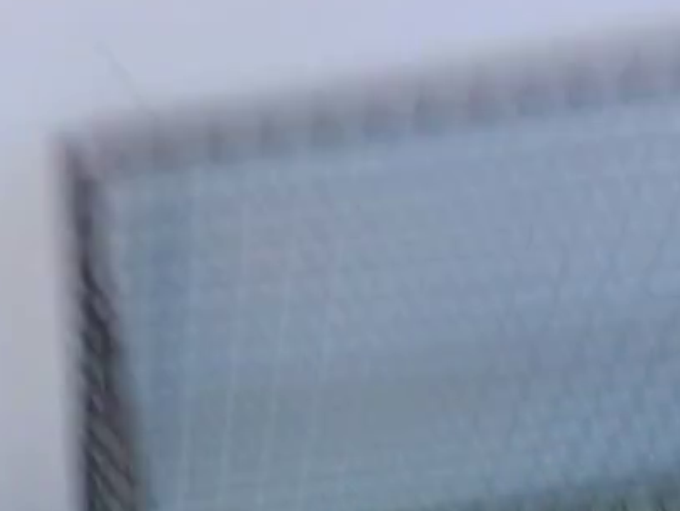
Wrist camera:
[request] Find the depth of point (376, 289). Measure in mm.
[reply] Maybe 485 mm.
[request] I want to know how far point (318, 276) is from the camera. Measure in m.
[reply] About 0.472 m.
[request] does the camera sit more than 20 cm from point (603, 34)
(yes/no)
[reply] Yes
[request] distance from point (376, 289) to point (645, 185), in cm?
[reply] My estimate is 8.6 cm.
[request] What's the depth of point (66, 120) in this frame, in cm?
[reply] The camera is 38.6 cm from point (66, 120).
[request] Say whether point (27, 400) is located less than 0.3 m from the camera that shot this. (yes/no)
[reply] No
